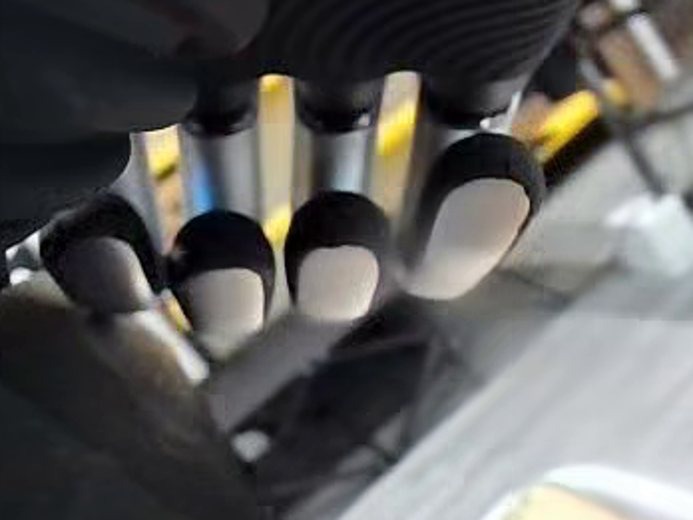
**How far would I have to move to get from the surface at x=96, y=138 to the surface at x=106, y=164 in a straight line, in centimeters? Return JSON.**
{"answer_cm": 0.4}

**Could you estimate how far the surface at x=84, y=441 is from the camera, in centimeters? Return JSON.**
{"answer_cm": 6.8}

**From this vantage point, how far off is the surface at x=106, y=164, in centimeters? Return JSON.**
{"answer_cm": 6.9}

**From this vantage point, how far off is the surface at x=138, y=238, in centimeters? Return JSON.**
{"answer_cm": 10.4}

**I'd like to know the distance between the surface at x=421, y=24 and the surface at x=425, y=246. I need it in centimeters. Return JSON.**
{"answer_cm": 4.1}

